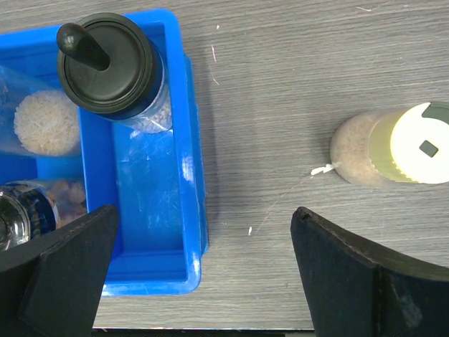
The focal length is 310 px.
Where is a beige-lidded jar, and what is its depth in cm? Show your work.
Position in the image: (413, 145)
Opposite edges: (402, 108), (407, 182)
Span in the image = sqrt((407 - 402)**2 + (182 - 108)**2) = 74 px
Physical span ~ 4.4 cm
Depth = focal length * physical span / span in the image = 310 * 4.4 / 74 = 18.4 cm
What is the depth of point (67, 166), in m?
0.309
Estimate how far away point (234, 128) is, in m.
0.293
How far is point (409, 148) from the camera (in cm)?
17.4
